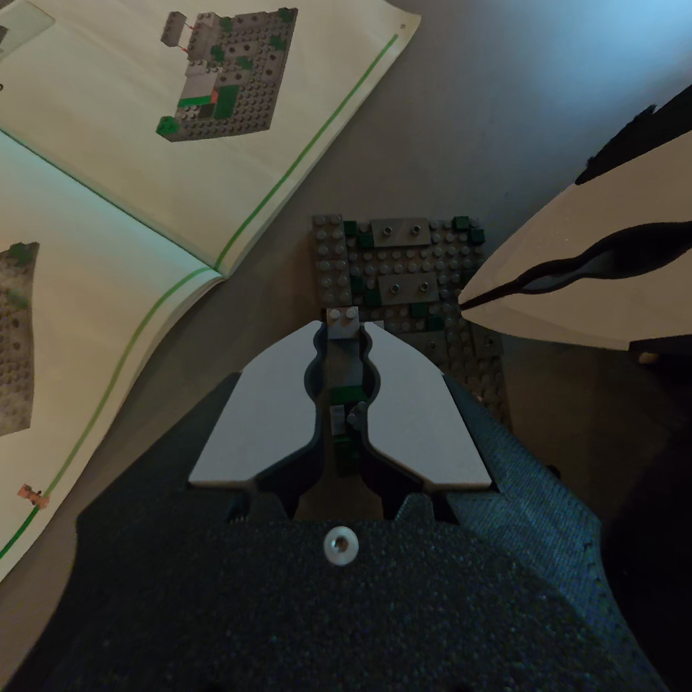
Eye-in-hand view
How far off is the point at (75, 203) from whoever took this picture? Report lengths in m.

About 0.135 m.

At what distance from the camera does the point at (594, 625) appear? Report lengths in m.

About 0.044 m.

need distance the point at (399, 233) to the point at (259, 286)
Report lengths in m.

About 0.081 m.

